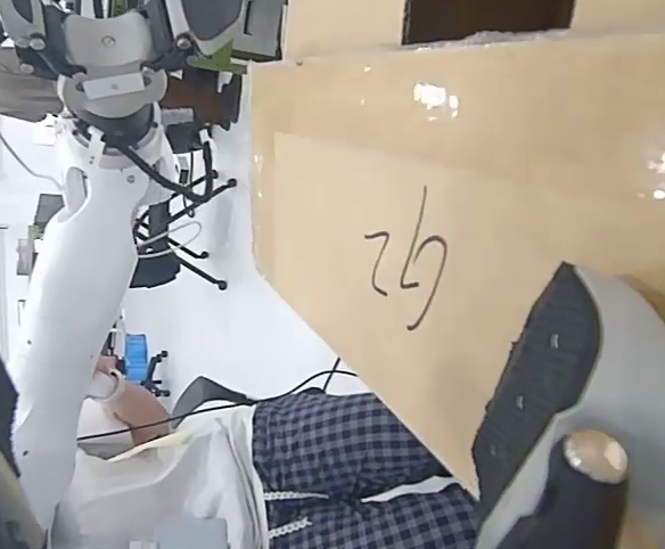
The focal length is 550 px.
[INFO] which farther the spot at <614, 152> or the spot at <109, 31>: The spot at <109, 31>.
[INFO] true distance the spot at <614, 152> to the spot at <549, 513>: 3 inches.
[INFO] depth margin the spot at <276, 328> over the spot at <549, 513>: 89 inches.
